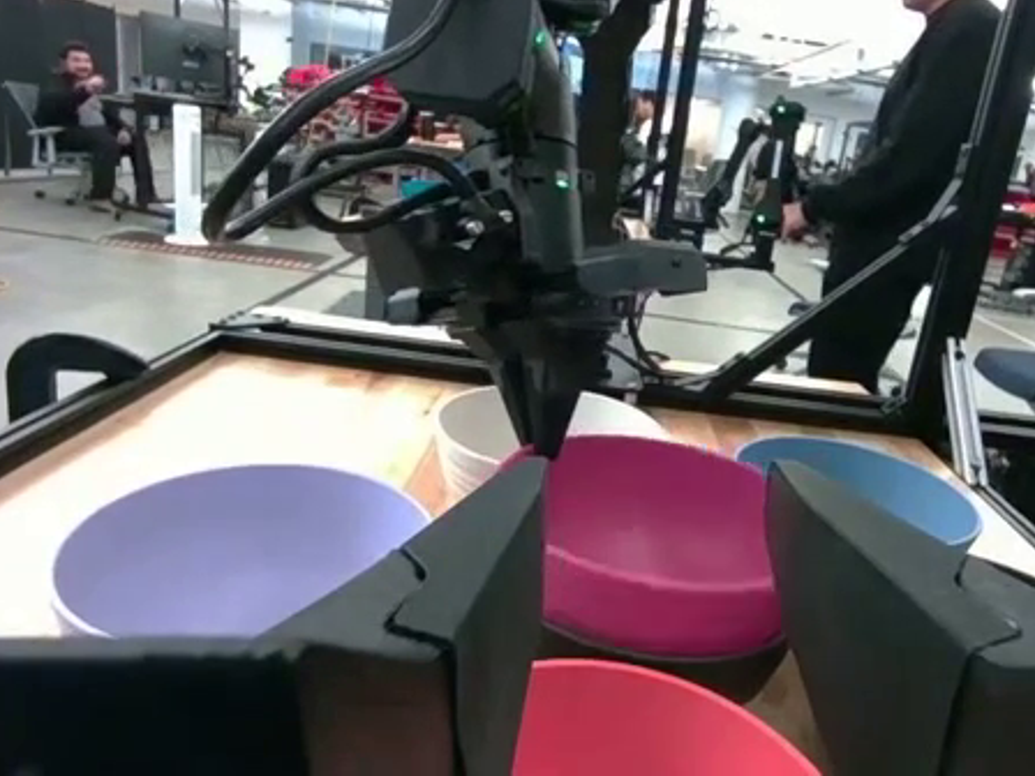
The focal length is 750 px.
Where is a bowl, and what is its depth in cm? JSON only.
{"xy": [881, 476], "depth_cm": 53.5}
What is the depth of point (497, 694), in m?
0.078
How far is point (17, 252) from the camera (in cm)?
383.1
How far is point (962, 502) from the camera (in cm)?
47.8
